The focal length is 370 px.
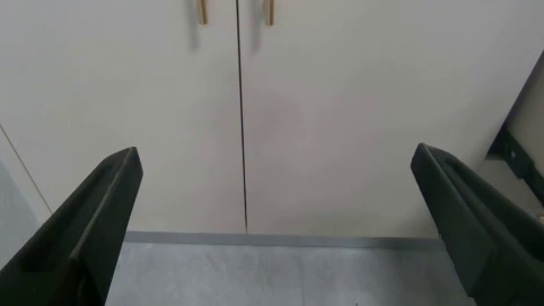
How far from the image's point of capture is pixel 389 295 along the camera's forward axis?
784mm

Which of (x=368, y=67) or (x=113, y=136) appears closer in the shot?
(x=368, y=67)

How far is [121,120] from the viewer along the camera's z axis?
0.566 metres

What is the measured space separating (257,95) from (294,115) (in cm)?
6.5

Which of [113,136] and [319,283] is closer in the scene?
[113,136]

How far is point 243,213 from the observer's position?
2.350 ft

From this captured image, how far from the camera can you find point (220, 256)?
83.3 centimetres

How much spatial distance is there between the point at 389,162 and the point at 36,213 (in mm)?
693

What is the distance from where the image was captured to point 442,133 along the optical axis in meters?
0.595

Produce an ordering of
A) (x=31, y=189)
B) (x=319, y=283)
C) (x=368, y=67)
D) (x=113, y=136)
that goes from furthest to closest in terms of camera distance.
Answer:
(x=319, y=283) → (x=31, y=189) → (x=113, y=136) → (x=368, y=67)

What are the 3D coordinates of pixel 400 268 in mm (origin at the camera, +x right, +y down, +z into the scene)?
(289, 262, 835)

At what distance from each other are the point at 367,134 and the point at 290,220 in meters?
0.242

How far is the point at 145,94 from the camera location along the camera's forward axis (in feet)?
1.762

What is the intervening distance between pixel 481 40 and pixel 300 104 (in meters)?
0.248

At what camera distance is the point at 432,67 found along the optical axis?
1.704 feet

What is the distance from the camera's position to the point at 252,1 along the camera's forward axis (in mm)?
456

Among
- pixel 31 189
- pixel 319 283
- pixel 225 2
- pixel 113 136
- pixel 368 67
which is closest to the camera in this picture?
pixel 225 2

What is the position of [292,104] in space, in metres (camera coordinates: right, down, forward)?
(0.029, -0.072, 0.553)

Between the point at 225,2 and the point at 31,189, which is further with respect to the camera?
the point at 31,189

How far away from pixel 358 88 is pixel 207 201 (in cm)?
34.4

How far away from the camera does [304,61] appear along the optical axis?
509 mm

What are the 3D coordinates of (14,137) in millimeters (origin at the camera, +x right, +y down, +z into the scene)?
(-435, -27, 588)

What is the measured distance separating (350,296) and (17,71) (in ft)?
2.406
